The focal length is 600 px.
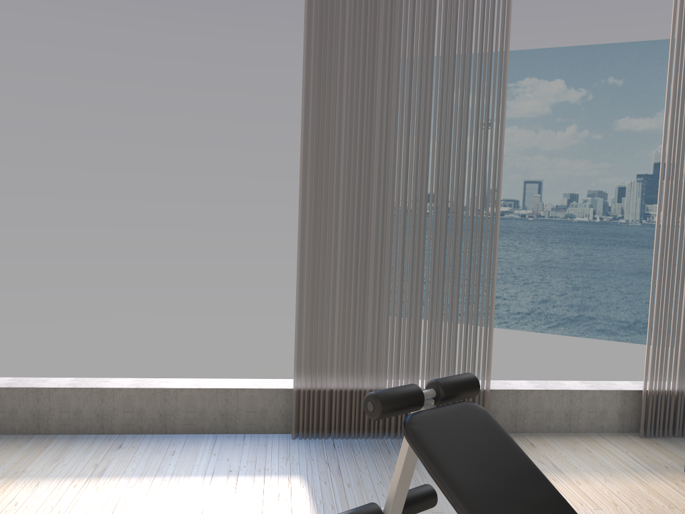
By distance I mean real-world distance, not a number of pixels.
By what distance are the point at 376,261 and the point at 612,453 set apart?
166 cm

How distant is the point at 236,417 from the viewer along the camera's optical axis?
332 cm

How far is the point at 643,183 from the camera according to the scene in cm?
2900

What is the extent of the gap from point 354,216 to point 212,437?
4.71 feet

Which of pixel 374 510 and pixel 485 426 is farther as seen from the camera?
pixel 374 510

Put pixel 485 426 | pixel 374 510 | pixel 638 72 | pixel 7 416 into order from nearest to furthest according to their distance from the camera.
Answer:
pixel 485 426, pixel 374 510, pixel 7 416, pixel 638 72

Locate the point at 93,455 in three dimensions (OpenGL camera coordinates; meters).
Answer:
(-1.25, -0.99, -2.98)

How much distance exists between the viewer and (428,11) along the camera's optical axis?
10.3 ft

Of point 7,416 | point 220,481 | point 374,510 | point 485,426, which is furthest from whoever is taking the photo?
point 7,416

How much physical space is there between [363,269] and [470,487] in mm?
1775

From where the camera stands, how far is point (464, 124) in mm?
3225

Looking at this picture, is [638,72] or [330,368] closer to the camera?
[330,368]

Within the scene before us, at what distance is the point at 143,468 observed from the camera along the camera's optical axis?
9.37 ft

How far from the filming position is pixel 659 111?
2852 cm

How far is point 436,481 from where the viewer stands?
1578 mm

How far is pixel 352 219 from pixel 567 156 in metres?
29.8

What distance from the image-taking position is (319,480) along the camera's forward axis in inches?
110

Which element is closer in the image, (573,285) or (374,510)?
(374,510)

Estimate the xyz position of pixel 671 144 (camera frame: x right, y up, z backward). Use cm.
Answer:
(185, 63, -335)

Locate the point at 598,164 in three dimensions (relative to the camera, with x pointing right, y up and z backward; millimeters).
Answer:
(12802, 4630, -29752)

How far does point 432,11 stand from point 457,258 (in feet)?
4.35

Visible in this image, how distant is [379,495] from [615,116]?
3081 cm

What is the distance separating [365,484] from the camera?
2770 mm
